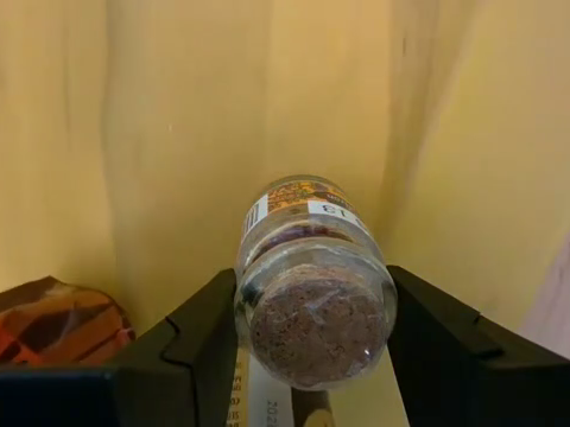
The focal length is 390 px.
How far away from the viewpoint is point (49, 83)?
0.425 feet

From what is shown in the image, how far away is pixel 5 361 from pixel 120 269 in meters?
0.049

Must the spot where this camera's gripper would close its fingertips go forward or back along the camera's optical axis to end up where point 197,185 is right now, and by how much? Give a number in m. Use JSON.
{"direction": "forward", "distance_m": 0.029}

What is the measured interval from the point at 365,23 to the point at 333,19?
11 millimetres

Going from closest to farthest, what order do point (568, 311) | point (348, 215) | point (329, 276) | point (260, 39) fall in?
point (329, 276) → point (348, 215) → point (260, 39) → point (568, 311)

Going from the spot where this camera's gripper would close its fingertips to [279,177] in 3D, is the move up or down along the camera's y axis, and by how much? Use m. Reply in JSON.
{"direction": "up", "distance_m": 0.033}

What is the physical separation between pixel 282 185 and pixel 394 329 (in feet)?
0.183

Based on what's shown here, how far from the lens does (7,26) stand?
0.409ft

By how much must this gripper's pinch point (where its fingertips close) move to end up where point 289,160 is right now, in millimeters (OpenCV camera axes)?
(-5, -39, 27)

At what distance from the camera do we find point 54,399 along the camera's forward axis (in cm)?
3.5

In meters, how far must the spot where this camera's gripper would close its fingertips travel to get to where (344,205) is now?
0.025

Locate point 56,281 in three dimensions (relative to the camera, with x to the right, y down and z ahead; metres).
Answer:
(-0.088, 0.026, 0.144)

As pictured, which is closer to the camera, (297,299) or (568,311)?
(297,299)

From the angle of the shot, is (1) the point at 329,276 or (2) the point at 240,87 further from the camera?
(2) the point at 240,87

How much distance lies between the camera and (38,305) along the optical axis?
0.120 meters

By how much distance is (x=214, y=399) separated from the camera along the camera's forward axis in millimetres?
75

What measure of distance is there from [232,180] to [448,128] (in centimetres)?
7.8

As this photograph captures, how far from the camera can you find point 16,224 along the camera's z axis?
0.141m

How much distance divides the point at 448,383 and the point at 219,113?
0.105 m

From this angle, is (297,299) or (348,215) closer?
(297,299)

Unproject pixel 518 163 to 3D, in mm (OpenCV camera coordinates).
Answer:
(83, -18, 138)

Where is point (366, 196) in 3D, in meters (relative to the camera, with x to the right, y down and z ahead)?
(0.029, -0.006, 0.140)

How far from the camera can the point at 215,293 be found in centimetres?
8.7

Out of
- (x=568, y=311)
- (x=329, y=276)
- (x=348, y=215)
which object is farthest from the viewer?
(x=568, y=311)

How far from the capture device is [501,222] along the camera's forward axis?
0.470ft

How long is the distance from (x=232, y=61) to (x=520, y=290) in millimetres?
137

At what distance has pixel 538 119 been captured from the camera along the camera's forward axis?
0.134 m
